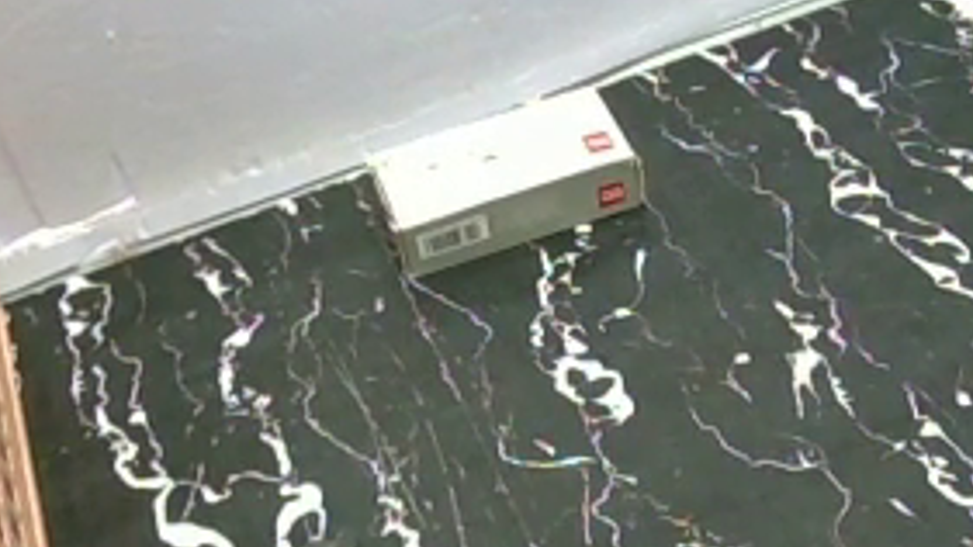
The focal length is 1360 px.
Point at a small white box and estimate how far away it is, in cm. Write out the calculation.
Location: (545, 167)
Edge pixels: (390, 218), (627, 142)
Span in pixels = sqrt((627 - 390)^2 + (218 - 142)^2) = 249 px
True span ≈ 11.1 cm
Depth = focal length * true span / span in pixels = 1360 * 11.1 / 249 = 60.6 cm
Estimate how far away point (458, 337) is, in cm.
58.8
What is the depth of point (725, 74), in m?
0.686
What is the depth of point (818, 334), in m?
0.570
